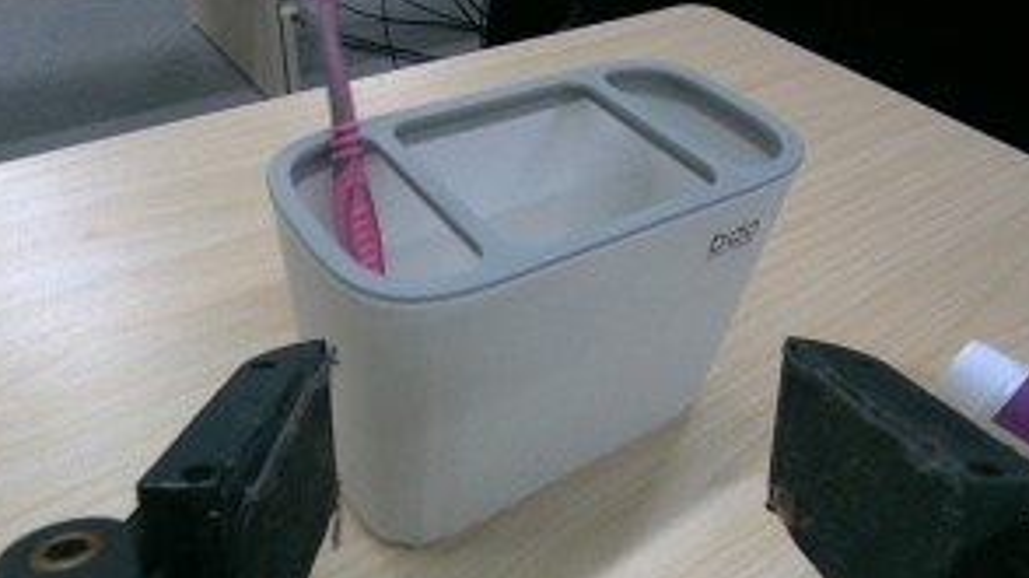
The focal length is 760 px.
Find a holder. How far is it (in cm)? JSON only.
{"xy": [526, 320], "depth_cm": 18.8}
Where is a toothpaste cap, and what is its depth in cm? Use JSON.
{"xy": [988, 376], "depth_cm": 28.7}
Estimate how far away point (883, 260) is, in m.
0.386
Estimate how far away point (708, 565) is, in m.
0.251
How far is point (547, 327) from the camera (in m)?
0.196
